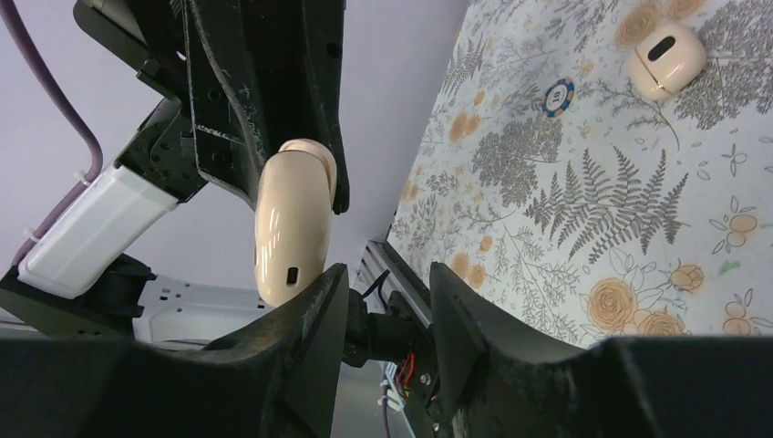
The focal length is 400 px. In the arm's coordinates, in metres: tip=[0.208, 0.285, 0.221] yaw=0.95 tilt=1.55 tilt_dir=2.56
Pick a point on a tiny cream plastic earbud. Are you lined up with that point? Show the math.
Tiny cream plastic earbud: at (296, 189)
Spot straight below the gripper: (730, 351)
Error right in the picture ≈ 0.030 m (as if seen from straight overhead; perspective puts the point's pixel left of the landing spot)
Error up in the picture ≈ 0.001 m
Picture right, in the arm's axes = (cos(yaw), sin(yaw)) = (cos(0.95), sin(0.95)) = (0.582, 0.813)
Picture up, in the arm's axes = (-sin(yaw), cos(yaw)) = (-0.813, 0.582)
Move = error right · picture right + error up · picture up = 0.030 · (0.582, 0.813) + 0.001 · (-0.813, 0.582) = (0.017, 0.025) m
New position = tip + move = (0.208, 0.285) + (0.017, 0.025) = (0.225, 0.310) m
Distance to move = √(0.017² + 0.025²) = 0.030 m
Lined up (within 0.02 m)? 0.030 ≥ 0.02, so no
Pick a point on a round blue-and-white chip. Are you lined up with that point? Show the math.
Round blue-and-white chip: at (559, 95)
Spot straight below the gripper: (730, 351)
Error right in the picture ≈ -0.025 m
Error up in the picture ≈ 0.269 m
Picture right, in the arm's axes = (cos(yaw), sin(yaw)) = (cos(0.95), sin(0.95)) = (0.582, 0.813)
Picture up, in the arm's axes = (-sin(yaw), cos(yaw)) = (-0.813, 0.582)
Move = error right · picture right + error up · picture up = -0.025 · (0.582, 0.813) + 0.269 · (-0.813, 0.582) = (-0.233, 0.136) m
New position = tip + move = (0.208, 0.285) + (-0.233, 0.136) = (-0.025, 0.421) m
Distance to move = √((-0.233)² + 0.136²) = 0.270 m
Lined up (within 0.02 m)? 0.270 ≥ 0.02, so no
